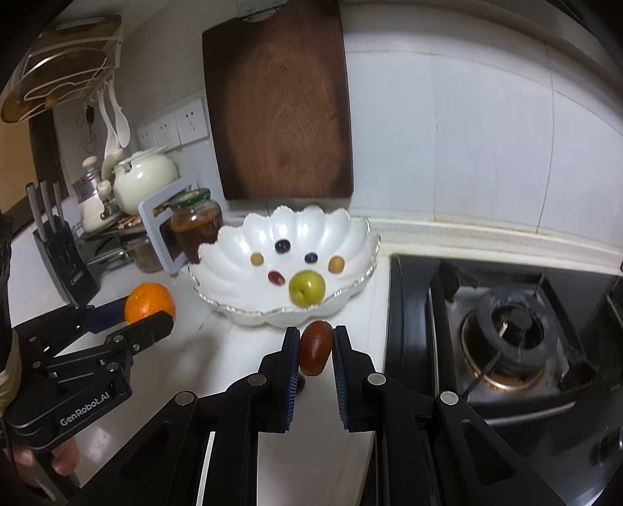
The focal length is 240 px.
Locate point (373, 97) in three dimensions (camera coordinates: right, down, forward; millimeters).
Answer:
(101, -262, 335)

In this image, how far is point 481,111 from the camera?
283 mm

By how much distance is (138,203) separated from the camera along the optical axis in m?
0.403

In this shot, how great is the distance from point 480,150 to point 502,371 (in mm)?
354

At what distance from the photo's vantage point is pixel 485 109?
277mm

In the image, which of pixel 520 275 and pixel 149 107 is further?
pixel 149 107

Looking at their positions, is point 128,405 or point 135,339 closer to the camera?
point 135,339

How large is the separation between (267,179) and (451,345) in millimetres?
401

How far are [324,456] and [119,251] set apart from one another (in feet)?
2.009

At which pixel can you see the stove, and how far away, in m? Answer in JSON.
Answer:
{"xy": [508, 336], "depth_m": 0.188}

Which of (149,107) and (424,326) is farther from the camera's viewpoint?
(149,107)

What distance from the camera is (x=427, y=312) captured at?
291 millimetres

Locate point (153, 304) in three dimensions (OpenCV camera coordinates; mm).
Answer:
(-112, 34, 142)

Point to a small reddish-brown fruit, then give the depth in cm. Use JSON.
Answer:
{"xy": [315, 347], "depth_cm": 11.0}

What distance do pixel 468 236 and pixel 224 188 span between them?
1.651 feet

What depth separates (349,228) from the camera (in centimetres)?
41.7

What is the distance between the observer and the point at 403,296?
0.325 m

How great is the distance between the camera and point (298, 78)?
32.3 centimetres

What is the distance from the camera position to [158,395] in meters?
0.219
